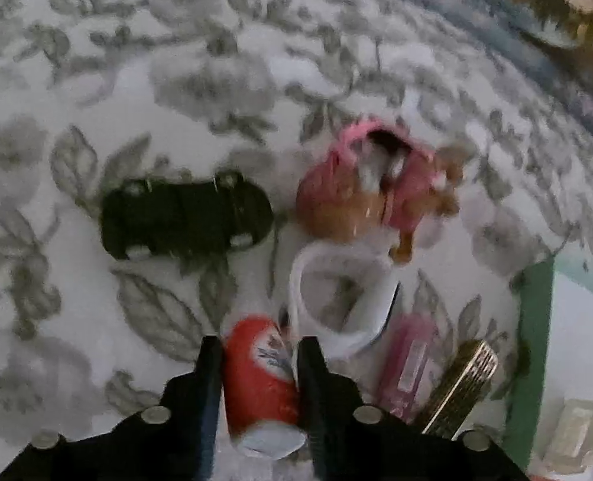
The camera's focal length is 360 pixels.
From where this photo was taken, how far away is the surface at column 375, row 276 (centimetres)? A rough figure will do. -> 16
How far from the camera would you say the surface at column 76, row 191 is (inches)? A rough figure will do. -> 6
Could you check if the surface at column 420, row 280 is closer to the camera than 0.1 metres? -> no
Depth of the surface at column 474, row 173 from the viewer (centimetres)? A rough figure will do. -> 24
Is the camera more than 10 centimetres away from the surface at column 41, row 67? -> yes
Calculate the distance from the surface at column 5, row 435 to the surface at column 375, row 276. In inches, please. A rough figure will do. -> 7
